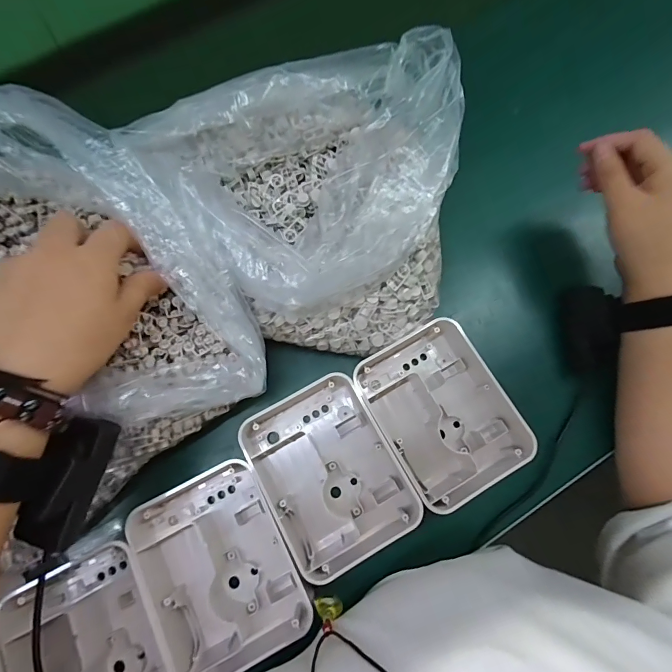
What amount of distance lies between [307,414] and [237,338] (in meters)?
0.100

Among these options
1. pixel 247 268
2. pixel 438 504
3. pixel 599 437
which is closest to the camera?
pixel 247 268

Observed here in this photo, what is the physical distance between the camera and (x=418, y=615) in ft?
0.700

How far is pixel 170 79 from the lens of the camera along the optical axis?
1.902ft

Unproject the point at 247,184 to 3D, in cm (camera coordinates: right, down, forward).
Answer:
(-7.9, -13.5, 34.7)

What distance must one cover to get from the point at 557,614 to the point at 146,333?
0.299 m

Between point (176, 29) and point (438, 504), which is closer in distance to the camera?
point (438, 504)

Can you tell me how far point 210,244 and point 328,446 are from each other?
187mm

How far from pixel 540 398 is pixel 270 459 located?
0.245 meters

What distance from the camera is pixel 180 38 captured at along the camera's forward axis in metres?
0.554

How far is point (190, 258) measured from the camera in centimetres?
26.3

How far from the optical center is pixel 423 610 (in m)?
0.216

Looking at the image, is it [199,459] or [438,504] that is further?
[199,459]

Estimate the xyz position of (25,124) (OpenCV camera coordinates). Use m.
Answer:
(-0.185, -0.126, 0.233)

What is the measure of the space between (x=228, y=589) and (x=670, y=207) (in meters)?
0.435

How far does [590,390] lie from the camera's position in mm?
334

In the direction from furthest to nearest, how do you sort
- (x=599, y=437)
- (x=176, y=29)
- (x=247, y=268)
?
(x=176, y=29)
(x=599, y=437)
(x=247, y=268)

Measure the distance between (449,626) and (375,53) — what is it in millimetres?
409

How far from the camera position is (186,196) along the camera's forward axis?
26.4cm

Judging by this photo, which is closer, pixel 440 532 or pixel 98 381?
pixel 98 381

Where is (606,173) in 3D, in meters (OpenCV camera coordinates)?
(0.210, -0.126, 0.303)

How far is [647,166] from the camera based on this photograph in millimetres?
286

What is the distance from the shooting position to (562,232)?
16.19 inches
